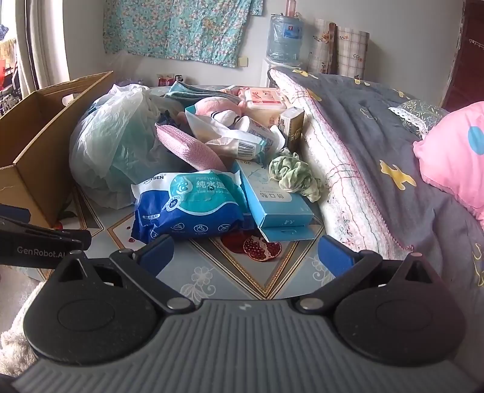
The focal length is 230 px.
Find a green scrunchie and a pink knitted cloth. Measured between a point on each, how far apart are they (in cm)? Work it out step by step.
Green scrunchie: pixel (293, 175), depth ≈ 27.0 cm
Pink knitted cloth: pixel (187, 148), depth ≈ 25.2 cm
Offset in the image plane ≈ 12.7 cm
Depth offset = 27.0 - 25.2 = 1.8 cm
Distance = √(offset in the image plane² + depth offset²) = √(12.7² + 1.8²) = 12.8 cm
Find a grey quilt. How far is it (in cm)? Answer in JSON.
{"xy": [378, 145], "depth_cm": 39.2}
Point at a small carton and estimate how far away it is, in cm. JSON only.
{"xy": [291, 123], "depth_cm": 35.6}
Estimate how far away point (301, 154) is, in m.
0.395
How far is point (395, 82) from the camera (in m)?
1.745
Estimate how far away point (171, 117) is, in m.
0.353
